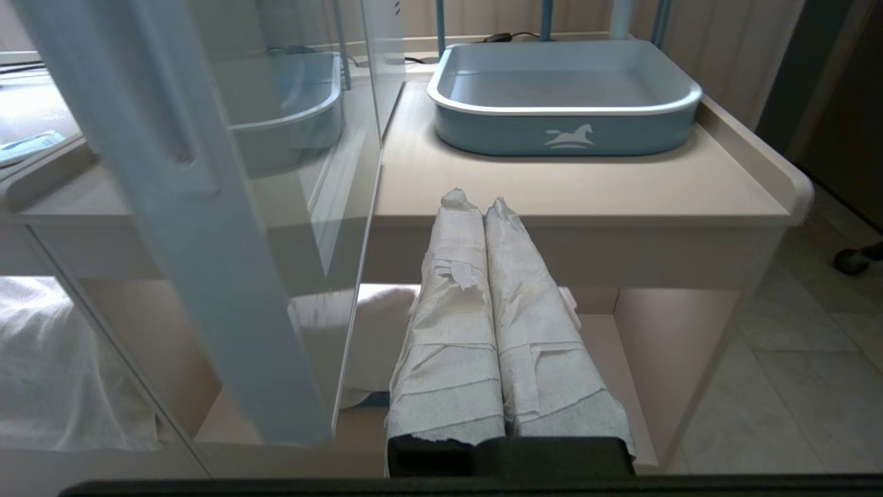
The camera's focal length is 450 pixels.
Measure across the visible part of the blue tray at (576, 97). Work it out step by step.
Physical size ≈ 32.7 cm
Endpoints: (432, 97), (700, 97)
Apparent size = 700 - 432 = 268 px
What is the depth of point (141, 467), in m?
0.88
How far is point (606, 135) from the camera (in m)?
0.53
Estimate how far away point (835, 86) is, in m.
2.04
